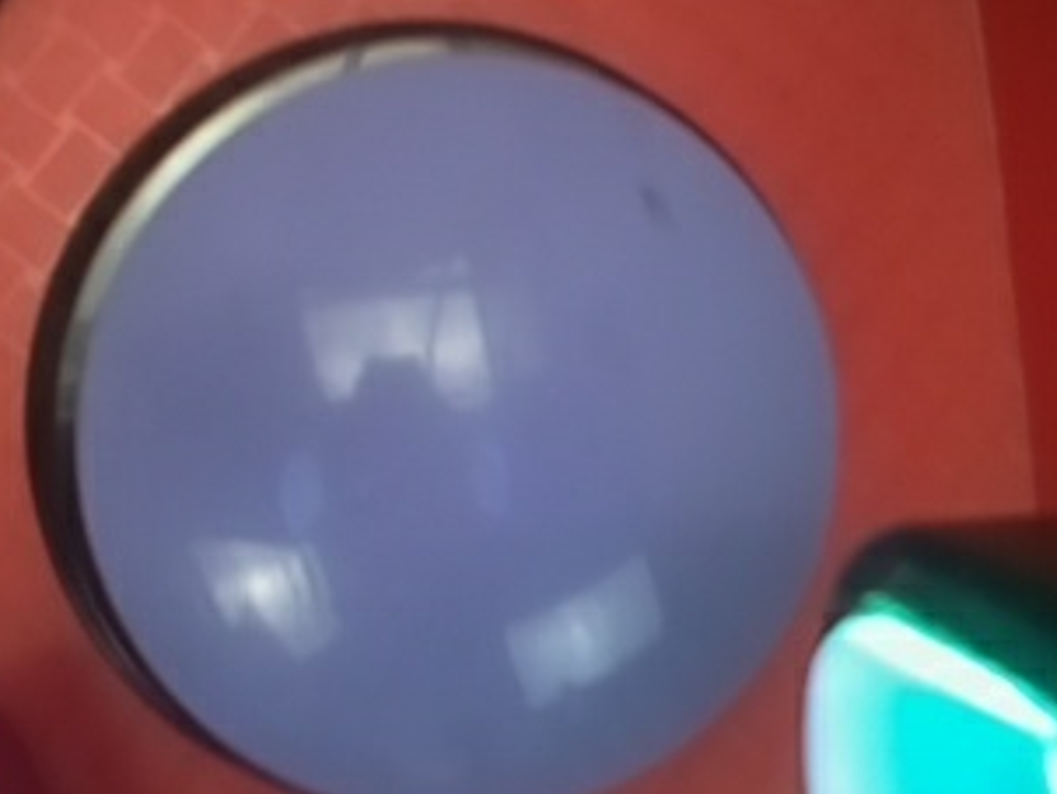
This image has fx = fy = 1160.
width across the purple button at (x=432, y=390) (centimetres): 7.6
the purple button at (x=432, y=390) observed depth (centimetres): 10.2
